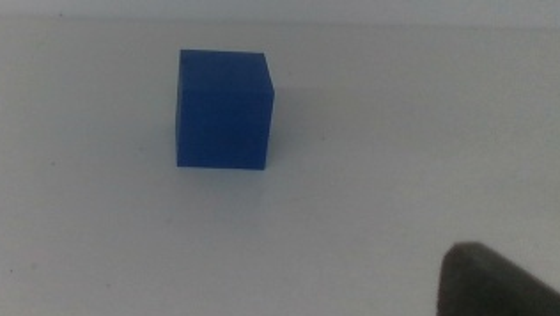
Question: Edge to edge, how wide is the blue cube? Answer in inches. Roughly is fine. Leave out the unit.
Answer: 2

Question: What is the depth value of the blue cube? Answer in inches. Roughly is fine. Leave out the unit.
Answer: 17

